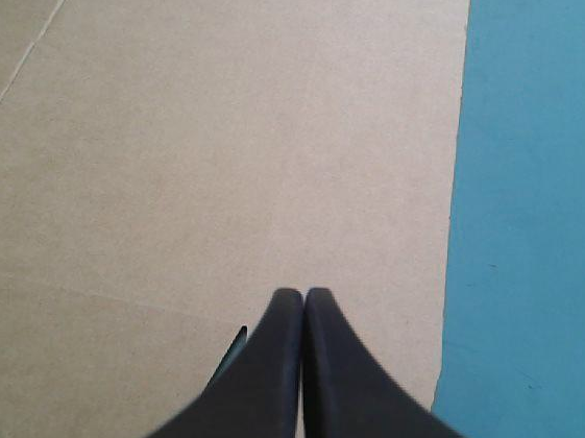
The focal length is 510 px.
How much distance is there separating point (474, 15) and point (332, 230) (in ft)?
0.660

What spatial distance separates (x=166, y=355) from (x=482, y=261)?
0.180m

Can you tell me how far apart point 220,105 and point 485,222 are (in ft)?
0.584

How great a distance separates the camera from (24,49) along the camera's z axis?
33.9 centimetres

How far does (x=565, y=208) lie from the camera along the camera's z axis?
12.19 inches

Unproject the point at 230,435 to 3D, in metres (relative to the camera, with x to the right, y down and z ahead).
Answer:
(-0.008, 0.027, 0.066)

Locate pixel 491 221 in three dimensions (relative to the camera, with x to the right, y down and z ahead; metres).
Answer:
(0.117, 0.001, 0.304)

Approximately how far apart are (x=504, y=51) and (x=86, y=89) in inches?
11.13

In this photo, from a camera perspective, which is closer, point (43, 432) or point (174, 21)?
point (43, 432)

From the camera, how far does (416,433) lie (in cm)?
6.8

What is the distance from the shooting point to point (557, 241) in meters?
0.301

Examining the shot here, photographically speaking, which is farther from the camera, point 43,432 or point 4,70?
point 4,70

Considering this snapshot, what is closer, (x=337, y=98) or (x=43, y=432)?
(x=43, y=432)

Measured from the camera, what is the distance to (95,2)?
357 mm

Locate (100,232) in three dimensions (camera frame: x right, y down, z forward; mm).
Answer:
(-108, 7, 292)

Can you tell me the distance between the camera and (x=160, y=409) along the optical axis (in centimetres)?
25.9

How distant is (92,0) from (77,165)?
0.433 feet

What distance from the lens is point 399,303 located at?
28.3 centimetres

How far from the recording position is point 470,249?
0.975ft

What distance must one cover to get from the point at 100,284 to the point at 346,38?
22.6cm

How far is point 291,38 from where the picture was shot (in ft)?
1.156
